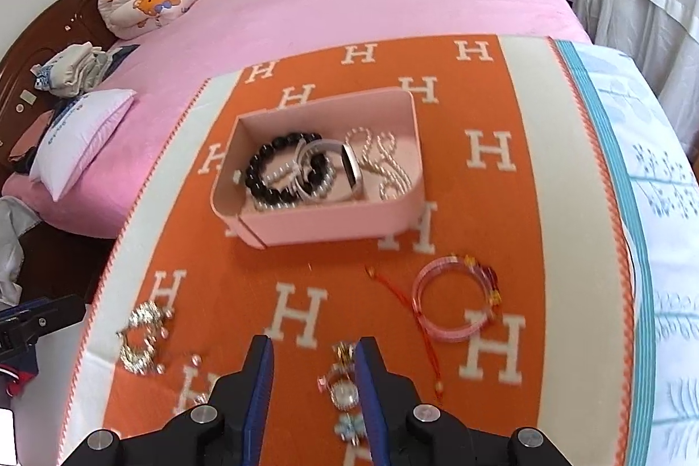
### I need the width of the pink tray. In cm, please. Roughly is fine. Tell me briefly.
Around 19 cm, I'd say.

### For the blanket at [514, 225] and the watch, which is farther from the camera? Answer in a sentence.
It would be the watch.

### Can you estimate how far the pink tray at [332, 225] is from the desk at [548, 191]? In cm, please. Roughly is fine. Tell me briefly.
roughly 18 cm

